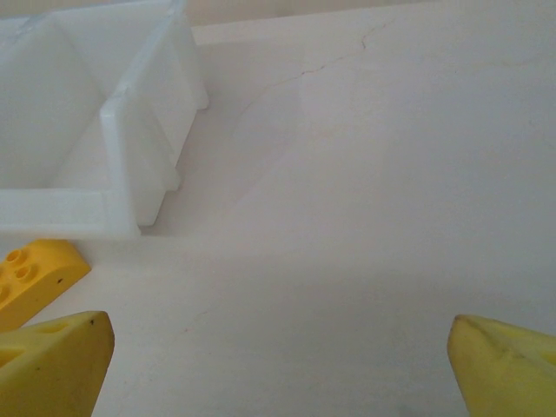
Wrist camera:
The bins at (88, 148) is at a depth of twenty-seven centimetres.
Seen from the camera, of the point at (93, 135) and the yellow brick at (30, 274) the further one is the point at (93, 135).
Between the point at (511, 348) and the point at (323, 114), the nearer to the camera turns out to be the point at (511, 348).
Between the point at (360, 403) and the yellow brick at (30, 274), the distance is eighteen centimetres.
